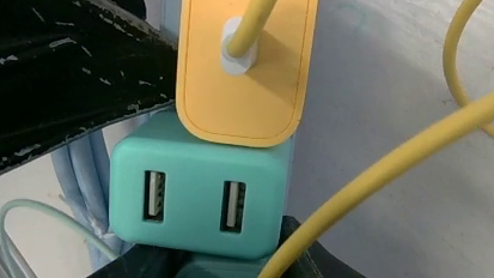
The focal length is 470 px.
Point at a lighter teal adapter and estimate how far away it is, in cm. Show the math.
Pixel: (190, 193)
Endpoints: (112, 170), (285, 197)
Span in pixels = √((285 - 112)² + (197 - 170)²) = 175 px
Actual span ≈ 3.9 cm
Depth = focal length × actual span / span in pixels = 470 × 3.9 / 175 = 10.5 cm
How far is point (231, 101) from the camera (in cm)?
9.9
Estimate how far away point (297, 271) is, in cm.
10.4
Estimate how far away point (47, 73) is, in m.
0.112
